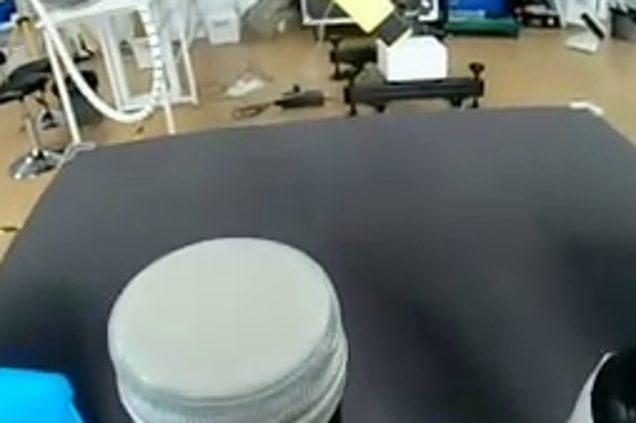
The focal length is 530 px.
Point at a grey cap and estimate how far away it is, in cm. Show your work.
Pixel: (229, 354)
Edges: (118, 377), (341, 330)
Apparent span = √((341 − 118)² + (377 − 330)²) = 228 px
Real span ≈ 3.6 cm
Depth = focal length × real span ÷ apparent span = 530 × 3.6 ÷ 228 = 8.4 cm
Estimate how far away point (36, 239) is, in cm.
48.2
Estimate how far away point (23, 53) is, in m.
3.385
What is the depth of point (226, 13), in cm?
368.1
